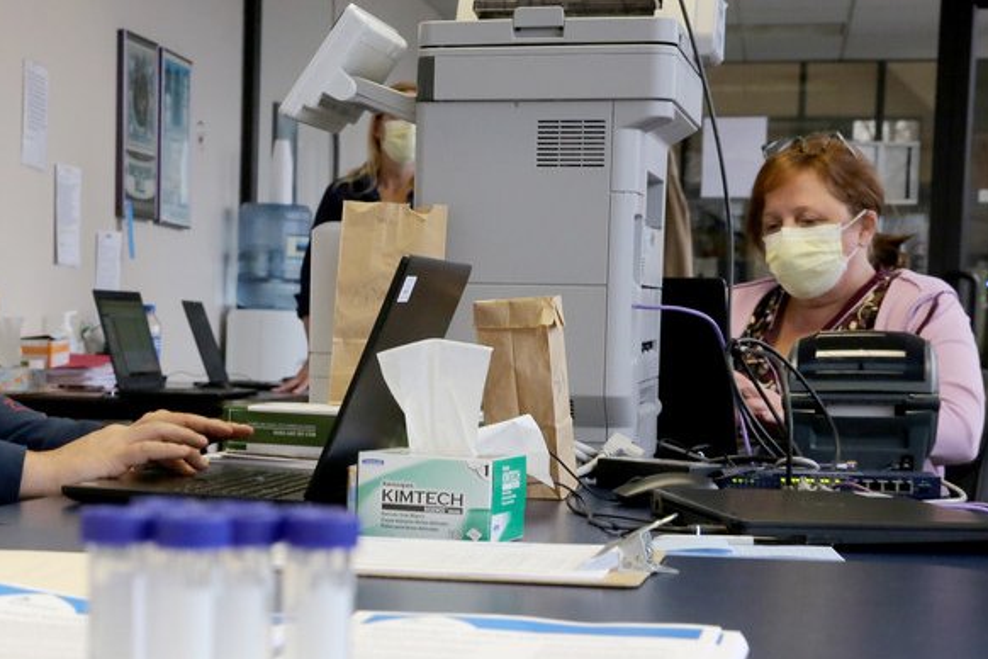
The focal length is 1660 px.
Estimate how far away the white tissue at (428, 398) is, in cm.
151.1
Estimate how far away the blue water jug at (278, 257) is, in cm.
587.1
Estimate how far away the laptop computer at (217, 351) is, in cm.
478.5
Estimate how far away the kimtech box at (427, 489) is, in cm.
147.8
